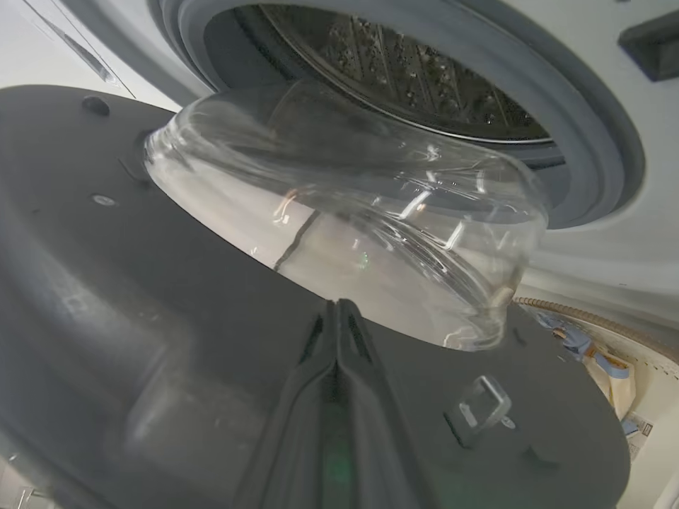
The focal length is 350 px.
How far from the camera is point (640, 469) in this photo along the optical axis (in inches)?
15.86

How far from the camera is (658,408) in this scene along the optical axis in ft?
1.332

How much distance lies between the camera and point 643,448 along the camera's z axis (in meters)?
0.406

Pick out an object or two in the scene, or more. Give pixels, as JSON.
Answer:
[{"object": "drum", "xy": [409, 78]}, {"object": "glass bowl", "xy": [354, 232]}, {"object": "gasket", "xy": [579, 127]}]

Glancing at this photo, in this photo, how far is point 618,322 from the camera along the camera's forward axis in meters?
0.374

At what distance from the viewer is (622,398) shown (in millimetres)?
416

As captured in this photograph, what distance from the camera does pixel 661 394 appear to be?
1.337 feet

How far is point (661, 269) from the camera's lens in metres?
0.235
